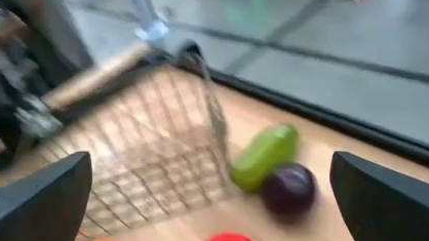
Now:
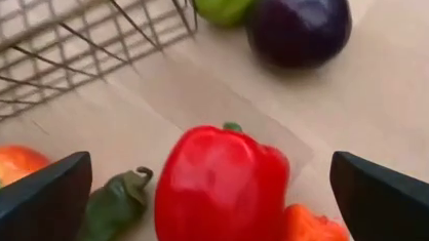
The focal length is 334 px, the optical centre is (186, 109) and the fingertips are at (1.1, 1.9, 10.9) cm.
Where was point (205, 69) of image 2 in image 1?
[236, 219]
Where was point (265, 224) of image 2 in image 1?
out of view
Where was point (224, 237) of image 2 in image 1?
out of view
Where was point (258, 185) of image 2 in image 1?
out of view
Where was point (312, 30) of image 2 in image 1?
[292, 190]
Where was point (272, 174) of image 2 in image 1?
out of view
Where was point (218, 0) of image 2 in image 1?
[242, 173]
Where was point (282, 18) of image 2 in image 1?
[276, 183]
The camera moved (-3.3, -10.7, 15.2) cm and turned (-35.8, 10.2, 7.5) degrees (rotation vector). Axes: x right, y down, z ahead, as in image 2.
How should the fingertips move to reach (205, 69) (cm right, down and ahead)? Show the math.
In image 1: (236, 219)
Lens distortion: small
Without the rotation = (236, 219) rotated by (35.8, -10.2, -7.5) degrees = (174, 0)
Disparity in y = 0 - 69 = -69 px
Pixels from centre = 0 - 109 = -109 px
Depth = (focal length * move down - pixels from centre * move ahead) / disparity = (334 * (-10.7) - (-109) * 15.2) / (-69) = (-3573.8 - (-1656.8)) / (-69) = -1917 / (-69) = 27.8 cm
Right of the camera = (x - centre x) * depth / focal length = (205 - 186) * 27.8 / 334 = 1.6 cm
Down from the camera = (y - centre y) * depth / focal length = (69 - 109) * 27.8 / 334 = -3.3 cm
From the fingertips = (right, down, depth) - fingertips = (1.6, -3.3, 27.8) - (1.1, 1.9, 10.9) = (0.5, -5.2, 16.9) cm
Between the fingers? no
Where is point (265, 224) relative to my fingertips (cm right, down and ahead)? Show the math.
In image 1: out of view, so can't triangulate
Estimated depth: about 18.1 cm
Right of the camera = (x - centre x) * depth / focal length = (265 - 186) * 18.1 / 334 = 4.3 cm
Down from the camera = (y - centre y) * depth / focal length = (224 - 109) * 18.1 / 334 = 6.2 cm
From the fingertips = (right, down, depth) - fingertips = (4.3, 6.2, 18.1) - (1.1, 1.9, 10.9) = (3.2, 4.3, 7.2) cm
Between the fingers? no
